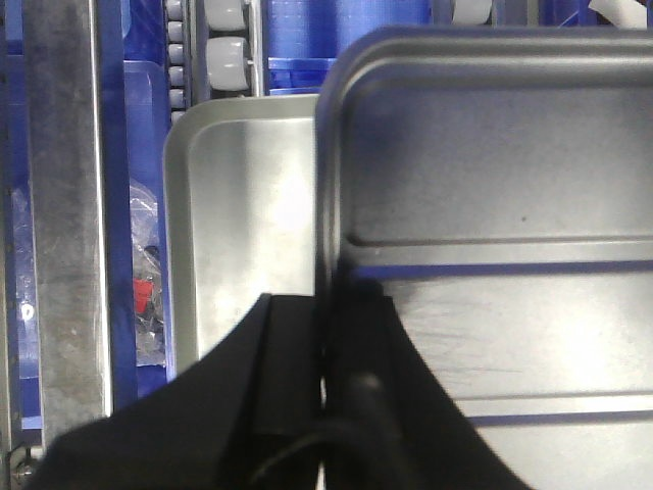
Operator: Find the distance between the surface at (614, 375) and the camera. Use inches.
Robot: 5.3 inches.
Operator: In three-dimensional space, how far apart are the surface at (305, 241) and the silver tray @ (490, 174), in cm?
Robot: 19.1 centimetres.
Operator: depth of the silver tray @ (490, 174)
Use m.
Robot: 0.117 metres.
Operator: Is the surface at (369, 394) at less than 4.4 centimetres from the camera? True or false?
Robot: False.
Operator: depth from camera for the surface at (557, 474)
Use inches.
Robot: 5.5 inches.
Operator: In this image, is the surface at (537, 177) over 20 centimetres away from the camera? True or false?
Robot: False.
